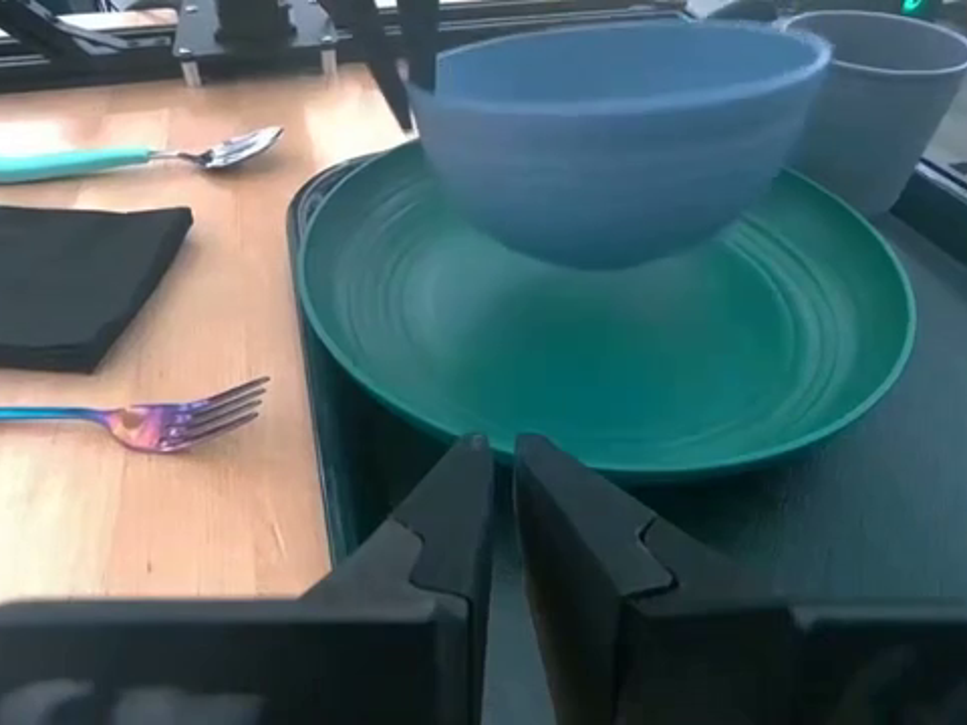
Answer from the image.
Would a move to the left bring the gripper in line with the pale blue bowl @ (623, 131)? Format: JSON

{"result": false}

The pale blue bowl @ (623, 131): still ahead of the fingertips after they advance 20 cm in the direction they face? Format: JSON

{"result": false}

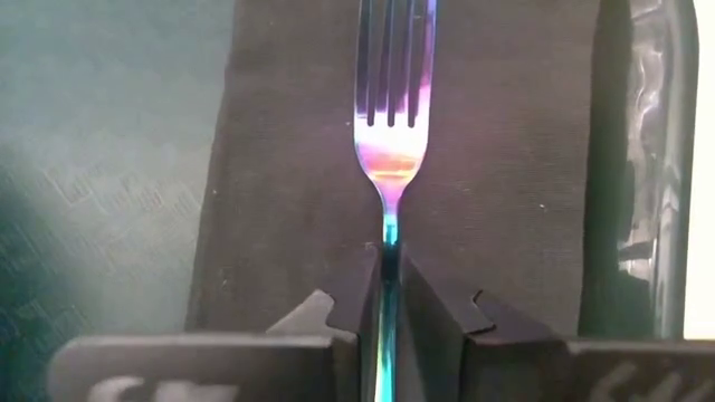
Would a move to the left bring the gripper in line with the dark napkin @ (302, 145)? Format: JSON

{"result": true}

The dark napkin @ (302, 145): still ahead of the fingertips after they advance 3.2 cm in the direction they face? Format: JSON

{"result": false}

